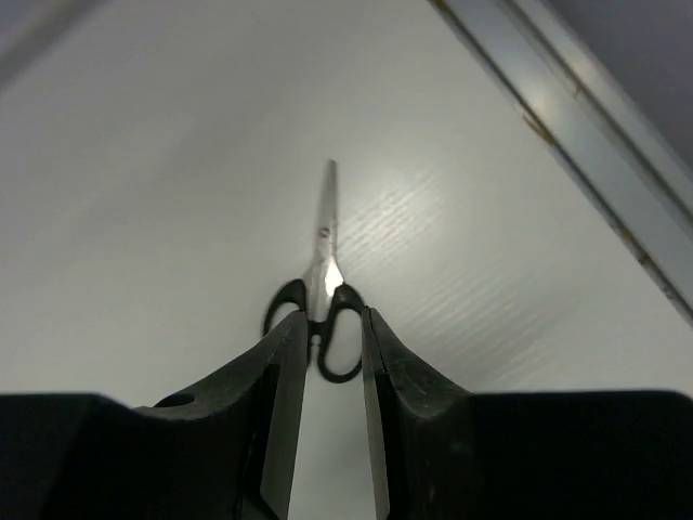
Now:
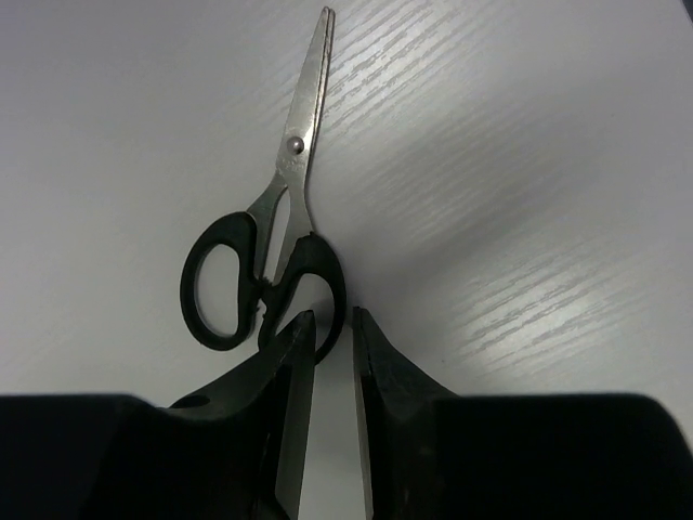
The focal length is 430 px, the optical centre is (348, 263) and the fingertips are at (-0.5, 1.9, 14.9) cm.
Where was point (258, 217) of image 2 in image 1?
[306, 279]
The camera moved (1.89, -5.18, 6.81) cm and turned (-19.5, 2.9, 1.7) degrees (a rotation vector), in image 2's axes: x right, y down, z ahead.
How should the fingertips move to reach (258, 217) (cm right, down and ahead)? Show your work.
Same point in image 1: (306, 279)
Lens distortion: small
Corrected for the turn = (306, 279) rotated by (19.5, -2.9, -1.7) degrees = (279, 130)
Shift in y = 130 − 217 = -87 px
Pixels from centre = 130 − 263 = -133 px
Depth = (focal length × move down − pixels from centre × move ahead) / shift = (430 × (-5.18) − (-133) × 6.81) / (-87) = (-2227.4 − (-905.73)) / (-87) = -1321.67 / (-87) = 15.2 cm
Right of the camera = (x − centre x) × depth / focal length = (258 − 348) × 15.2 / 430 = -3.2 cm
Down from the camera = (y − centre y) × depth / focal length = (217 − 263) × 15.2 / 430 = -1.6 cm
Offset = (right, down, depth) − fingertips = (-3.2, -1.6, 15.2) − (-0.5, 1.9, 14.9) = (-2.7, -3.5, 0.3) cm
If I closed now, would that point be between the fingertips? no
